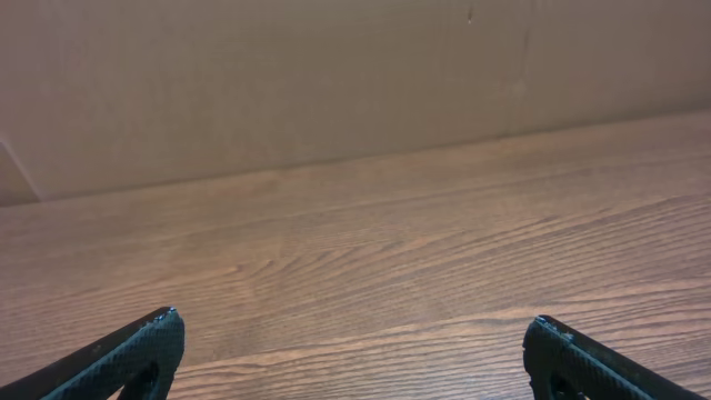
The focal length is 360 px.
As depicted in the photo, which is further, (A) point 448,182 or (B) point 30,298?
(A) point 448,182

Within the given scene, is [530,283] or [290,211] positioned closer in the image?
[530,283]

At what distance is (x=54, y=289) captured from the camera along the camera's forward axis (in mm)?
387

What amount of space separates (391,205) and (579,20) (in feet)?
1.384

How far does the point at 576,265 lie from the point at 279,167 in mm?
455

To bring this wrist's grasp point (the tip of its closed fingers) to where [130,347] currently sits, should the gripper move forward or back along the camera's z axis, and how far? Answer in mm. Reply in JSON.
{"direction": "back", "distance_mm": 21}

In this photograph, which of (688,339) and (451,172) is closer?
(688,339)

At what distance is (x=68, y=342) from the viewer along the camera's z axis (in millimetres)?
320

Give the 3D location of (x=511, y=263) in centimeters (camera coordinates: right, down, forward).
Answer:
(15.4, 6.2, 35.8)

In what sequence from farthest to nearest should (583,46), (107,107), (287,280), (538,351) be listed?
(583,46), (107,107), (287,280), (538,351)

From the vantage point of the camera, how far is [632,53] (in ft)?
1.968

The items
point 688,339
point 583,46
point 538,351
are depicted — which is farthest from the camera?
point 583,46

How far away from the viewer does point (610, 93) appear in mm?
634

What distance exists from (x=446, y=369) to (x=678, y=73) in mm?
715

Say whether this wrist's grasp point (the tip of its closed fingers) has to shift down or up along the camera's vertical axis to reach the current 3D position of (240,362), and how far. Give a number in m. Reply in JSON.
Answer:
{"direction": "down", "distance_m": 0.095}

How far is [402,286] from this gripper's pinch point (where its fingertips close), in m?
0.258

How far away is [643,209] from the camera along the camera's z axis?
1.366 ft

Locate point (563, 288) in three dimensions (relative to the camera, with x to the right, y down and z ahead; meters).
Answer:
(0.186, 0.079, 0.323)

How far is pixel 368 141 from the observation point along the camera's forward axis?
614mm

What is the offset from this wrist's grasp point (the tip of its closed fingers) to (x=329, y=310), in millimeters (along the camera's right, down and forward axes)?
(-24, 65, 232)

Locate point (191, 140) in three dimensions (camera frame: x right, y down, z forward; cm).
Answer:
(-26.4, -9.7, 57.4)

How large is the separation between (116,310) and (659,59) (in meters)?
0.872

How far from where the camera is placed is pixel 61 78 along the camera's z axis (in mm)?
502

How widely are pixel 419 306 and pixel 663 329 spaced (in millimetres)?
188

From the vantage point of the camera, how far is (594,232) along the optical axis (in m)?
0.388

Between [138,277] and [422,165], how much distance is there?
0.416 metres

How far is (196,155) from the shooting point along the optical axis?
1.929ft
